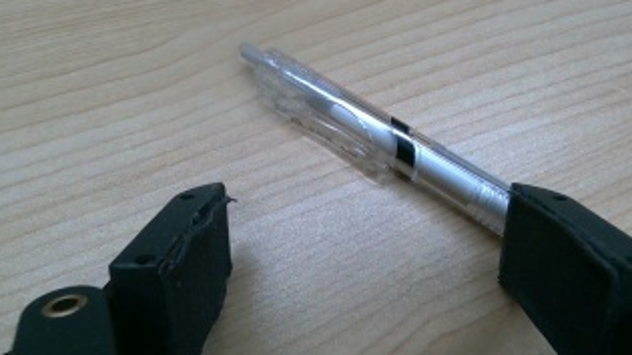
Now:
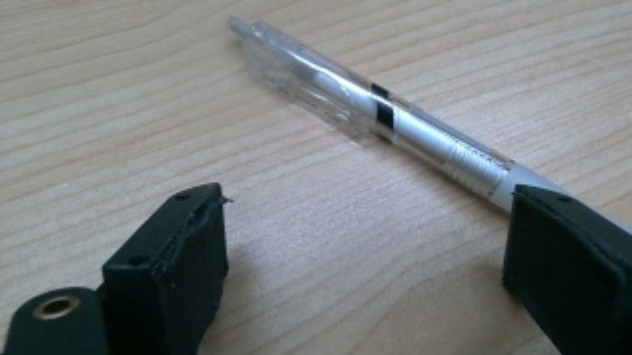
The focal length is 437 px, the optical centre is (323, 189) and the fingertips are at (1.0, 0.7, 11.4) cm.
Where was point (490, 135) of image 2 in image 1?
[514, 172]
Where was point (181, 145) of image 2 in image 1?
[189, 180]
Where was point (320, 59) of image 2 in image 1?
[334, 89]
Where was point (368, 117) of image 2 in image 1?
[386, 152]
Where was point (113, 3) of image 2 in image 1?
[119, 25]
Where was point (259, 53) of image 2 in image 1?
[272, 81]
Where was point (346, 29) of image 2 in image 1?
[361, 54]
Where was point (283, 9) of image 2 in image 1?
[296, 32]
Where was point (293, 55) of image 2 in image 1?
[309, 85]
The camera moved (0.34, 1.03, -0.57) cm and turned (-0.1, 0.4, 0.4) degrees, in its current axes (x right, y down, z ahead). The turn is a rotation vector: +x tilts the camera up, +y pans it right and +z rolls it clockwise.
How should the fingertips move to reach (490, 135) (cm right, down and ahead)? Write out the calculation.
Match in image 1: (514, 172)
Lens distortion: small
Without the rotation = (514, 172) rotated by (0.1, -0.4, -0.4) degrees = (510, 170)
Shift in y = 170 - 135 = 35 px
Pixels from centre = 170 - 189 = -19 px
Depth = (focal length * move down - pixels from centre * move ahead) / shift = (437 * 1.03 - (-19) * (-0.57)) / 35 = (450.11 - 10.83) / 35 = 439.28 / 35 = 12.6 cm
Right of the camera = (x - centre x) * depth / focal length = (490 - 323) * 12.6 / 437 = 4.8 cm
Down from the camera = (y - centre y) * depth / focal length = (135 - 189) * 12.6 / 437 = -1.6 cm
Offset = (right, down, depth) - fingertips = (4.8, -1.6, 12.6) - (1.0, 0.7, 11.4) = (3.8, -2.3, 1.2) cm
Between the fingers? no
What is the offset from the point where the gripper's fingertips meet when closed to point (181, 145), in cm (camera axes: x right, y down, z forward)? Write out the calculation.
Match in image 1: (189, 180)
Lens distortion: small
Without the rotation = (189, 180) rotated by (0.1, -0.4, -0.4) degrees = (186, 180)
Shift in y = 180 - 145 = 35 px
Pixels from centre = 180 - 189 = -9 px
Depth = (focal length * move down - pixels from centre * move ahead) / shift = (437 * 1.03 - (-9) * (-0.57)) / 35 = (450.11 - 5.13) / 35 = 444.98 / 35 = 12.7 cm
Right of the camera = (x - centre x) * depth / focal length = (181 - 323) * 12.7 / 437 = -4.1 cm
Down from the camera = (y - centre y) * depth / focal length = (145 - 189) * 12.7 / 437 = -1.3 cm
Offset = (right, down, depth) - fingertips = (-4.1, -1.3, 12.7) - (1.0, 0.7, 11.4) = (-5.1, -2.0, 1.3) cm
Between the fingers? no
